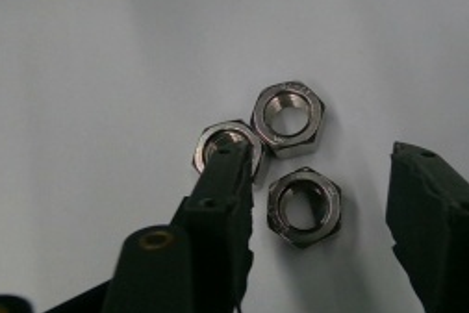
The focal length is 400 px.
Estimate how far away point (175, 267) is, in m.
0.060
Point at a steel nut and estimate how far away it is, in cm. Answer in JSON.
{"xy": [304, 182], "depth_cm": 12.1}
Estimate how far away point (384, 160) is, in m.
0.126
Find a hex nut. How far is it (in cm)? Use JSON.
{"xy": [228, 132], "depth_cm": 12.7}
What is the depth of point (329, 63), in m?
0.138
